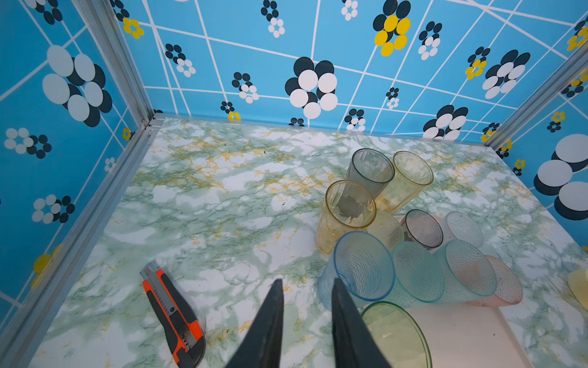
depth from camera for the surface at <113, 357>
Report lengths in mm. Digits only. 273
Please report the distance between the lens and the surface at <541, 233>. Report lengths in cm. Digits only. 54.5
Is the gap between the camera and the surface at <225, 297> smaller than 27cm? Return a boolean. false
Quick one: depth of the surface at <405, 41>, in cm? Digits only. 53.4
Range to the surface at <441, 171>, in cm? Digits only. 63.0
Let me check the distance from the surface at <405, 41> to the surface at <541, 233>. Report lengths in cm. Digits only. 59.7
